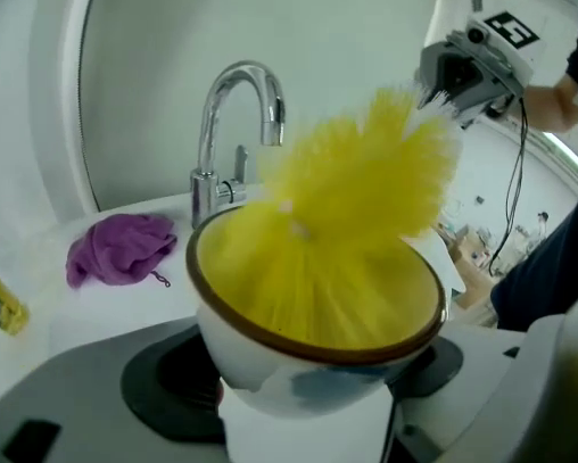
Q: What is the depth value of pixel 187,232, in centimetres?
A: roughly 27.0 cm
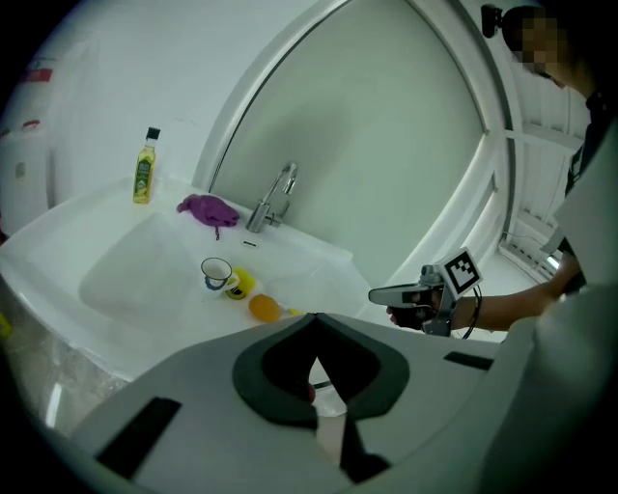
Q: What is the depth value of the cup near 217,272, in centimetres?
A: roughly 32.3 cm
